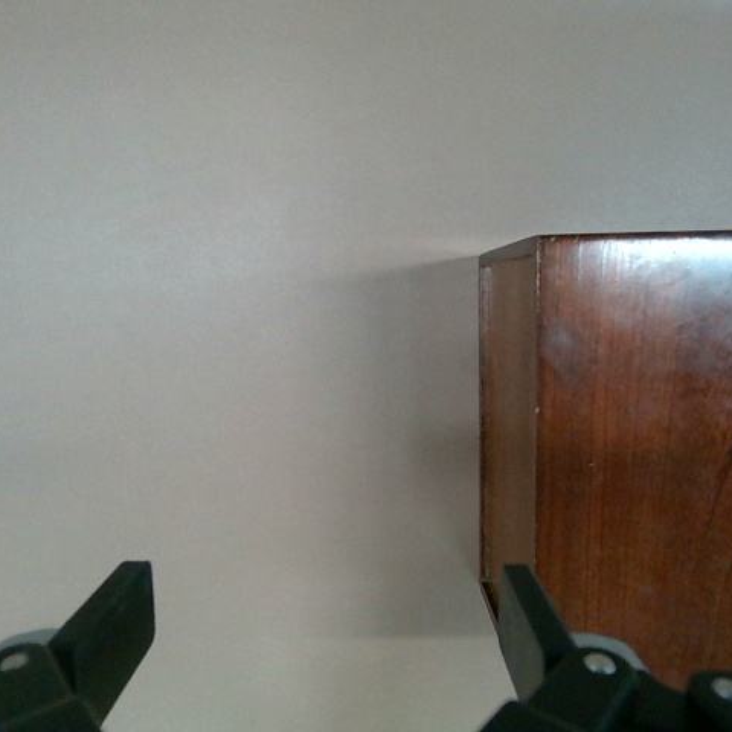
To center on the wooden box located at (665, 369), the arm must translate right.
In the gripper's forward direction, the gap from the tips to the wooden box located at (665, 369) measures 22.7 cm.
